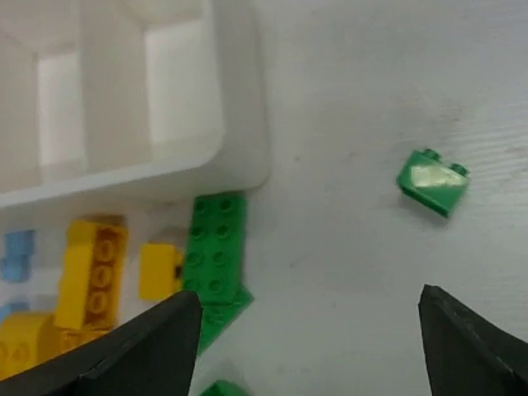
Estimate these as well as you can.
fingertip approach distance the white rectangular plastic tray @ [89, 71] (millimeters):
160
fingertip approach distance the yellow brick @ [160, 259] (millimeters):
92
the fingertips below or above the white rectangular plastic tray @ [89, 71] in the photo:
below
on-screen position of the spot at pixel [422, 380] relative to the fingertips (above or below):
below
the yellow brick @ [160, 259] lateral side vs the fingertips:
left
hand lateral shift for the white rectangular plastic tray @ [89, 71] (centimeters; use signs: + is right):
-12
